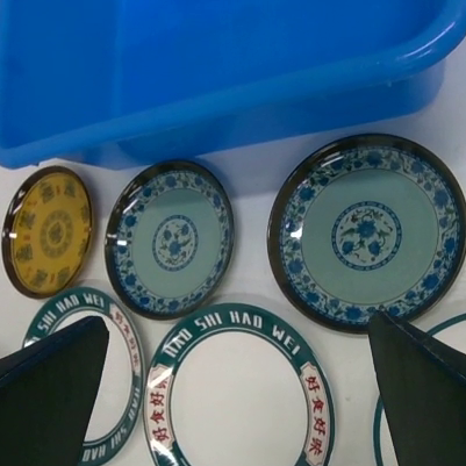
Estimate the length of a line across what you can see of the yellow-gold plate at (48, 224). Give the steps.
True span ≈ 15.0 cm
Edges: (37, 298), (56, 166)
Span in pixels = sqrt((56 - 37)^2 + (298 - 166)^2) = 133 px
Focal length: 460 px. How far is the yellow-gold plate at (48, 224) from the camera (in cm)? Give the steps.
Distance from the camera = focal length * true span / span in pixels = 460 * 15.0 / 133 = 51.9 cm
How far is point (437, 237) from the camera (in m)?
0.33
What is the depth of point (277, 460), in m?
0.37
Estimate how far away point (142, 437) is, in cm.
43.2
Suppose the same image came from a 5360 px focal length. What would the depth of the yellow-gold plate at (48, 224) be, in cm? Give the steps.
Distance from the camera = focal length * true span / span in pixels = 5360 * 15.0 / 133 = 604.5 cm
